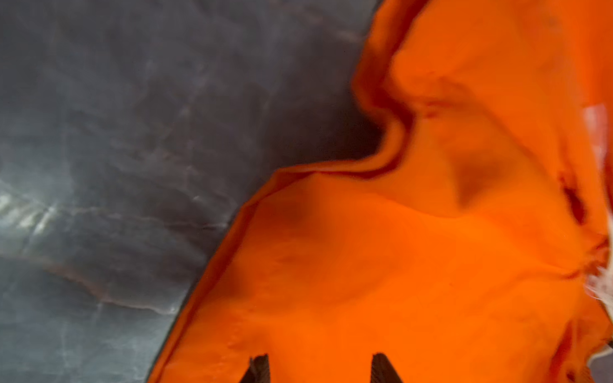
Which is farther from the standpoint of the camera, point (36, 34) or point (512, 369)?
point (512, 369)

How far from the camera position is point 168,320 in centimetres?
10.7

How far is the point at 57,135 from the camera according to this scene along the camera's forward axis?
0.269ft

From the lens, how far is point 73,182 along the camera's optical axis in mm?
86

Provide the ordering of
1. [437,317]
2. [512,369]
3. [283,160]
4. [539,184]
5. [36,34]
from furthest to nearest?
[512,369] → [437,317] → [539,184] → [283,160] → [36,34]

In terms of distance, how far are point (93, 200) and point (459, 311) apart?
204 mm

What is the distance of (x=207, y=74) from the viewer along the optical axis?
0.307 ft

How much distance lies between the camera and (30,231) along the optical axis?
0.276 ft

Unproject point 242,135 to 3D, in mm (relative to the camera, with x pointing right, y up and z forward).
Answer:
(-22, 18, 102)

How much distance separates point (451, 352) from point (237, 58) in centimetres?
21.5

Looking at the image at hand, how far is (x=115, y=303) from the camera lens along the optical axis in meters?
0.098

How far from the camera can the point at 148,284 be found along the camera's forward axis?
0.101 m

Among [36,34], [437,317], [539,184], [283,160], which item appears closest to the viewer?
[36,34]

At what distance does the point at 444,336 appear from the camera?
0.180 metres

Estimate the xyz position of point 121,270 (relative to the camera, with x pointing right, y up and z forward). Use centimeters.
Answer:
(-6.2, -2.5, 9.6)

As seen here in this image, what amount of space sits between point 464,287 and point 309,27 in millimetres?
164

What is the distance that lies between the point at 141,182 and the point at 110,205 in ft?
0.036

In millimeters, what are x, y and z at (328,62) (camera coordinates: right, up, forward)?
(9, 45, 109)

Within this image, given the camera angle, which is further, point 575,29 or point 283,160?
point 575,29

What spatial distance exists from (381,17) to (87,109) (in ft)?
0.338

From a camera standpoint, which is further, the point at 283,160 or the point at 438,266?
the point at 438,266

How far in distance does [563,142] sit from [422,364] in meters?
0.156

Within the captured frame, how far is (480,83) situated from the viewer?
0.121 meters
